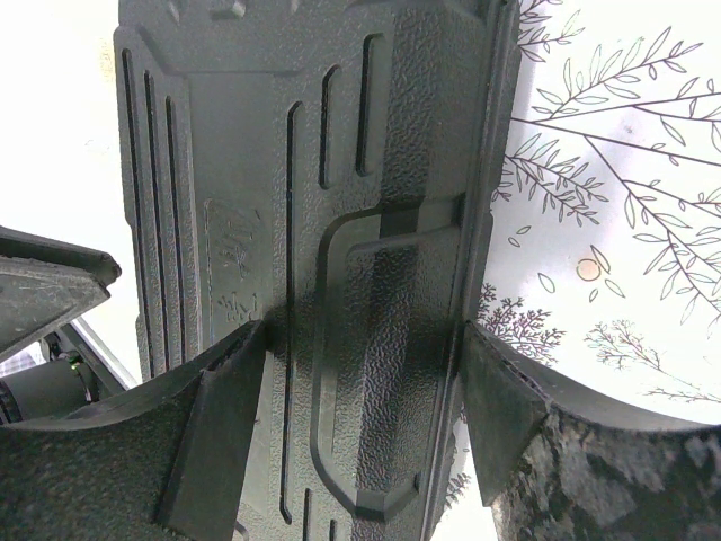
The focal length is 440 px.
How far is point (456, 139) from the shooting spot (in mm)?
107

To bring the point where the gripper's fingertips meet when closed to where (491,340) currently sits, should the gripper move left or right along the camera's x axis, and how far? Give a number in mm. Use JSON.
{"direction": "right", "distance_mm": 35}

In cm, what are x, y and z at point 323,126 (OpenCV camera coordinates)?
(-1.0, -3.6, 10.8)

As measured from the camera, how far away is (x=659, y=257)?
5.05 inches

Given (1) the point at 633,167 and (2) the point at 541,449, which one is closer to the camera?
(2) the point at 541,449

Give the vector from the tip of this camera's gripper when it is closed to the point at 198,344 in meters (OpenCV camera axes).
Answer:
(-0.064, 0.008, 0.022)

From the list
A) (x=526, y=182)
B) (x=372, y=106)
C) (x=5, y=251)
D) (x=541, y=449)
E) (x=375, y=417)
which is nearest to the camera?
(x=541, y=449)

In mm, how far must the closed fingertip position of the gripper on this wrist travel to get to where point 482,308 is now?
48

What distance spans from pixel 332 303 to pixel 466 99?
62mm

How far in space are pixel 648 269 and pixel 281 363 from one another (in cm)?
11.6

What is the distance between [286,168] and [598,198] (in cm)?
9.4

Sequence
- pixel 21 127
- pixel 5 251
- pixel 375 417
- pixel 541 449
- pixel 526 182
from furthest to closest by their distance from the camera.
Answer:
pixel 21 127 > pixel 5 251 > pixel 526 182 > pixel 375 417 > pixel 541 449

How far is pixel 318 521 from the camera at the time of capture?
5.85 inches

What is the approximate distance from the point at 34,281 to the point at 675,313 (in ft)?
0.721

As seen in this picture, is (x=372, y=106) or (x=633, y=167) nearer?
(x=372, y=106)

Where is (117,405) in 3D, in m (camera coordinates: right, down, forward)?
(-0.044, 0.023, 0.078)

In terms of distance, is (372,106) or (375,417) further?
(375,417)

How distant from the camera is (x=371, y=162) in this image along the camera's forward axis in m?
0.103

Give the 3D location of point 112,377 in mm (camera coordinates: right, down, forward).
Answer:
(-222, 89, 385)

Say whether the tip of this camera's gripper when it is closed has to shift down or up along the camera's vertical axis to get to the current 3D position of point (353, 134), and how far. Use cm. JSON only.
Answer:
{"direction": "up", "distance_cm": 5.2}

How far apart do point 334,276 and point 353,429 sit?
45 mm

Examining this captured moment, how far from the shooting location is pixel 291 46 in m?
0.108

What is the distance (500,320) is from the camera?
162mm

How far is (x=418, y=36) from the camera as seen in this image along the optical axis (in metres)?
0.092

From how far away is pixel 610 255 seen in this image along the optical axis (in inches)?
5.35

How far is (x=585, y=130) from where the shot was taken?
132mm

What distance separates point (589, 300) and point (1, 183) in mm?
540
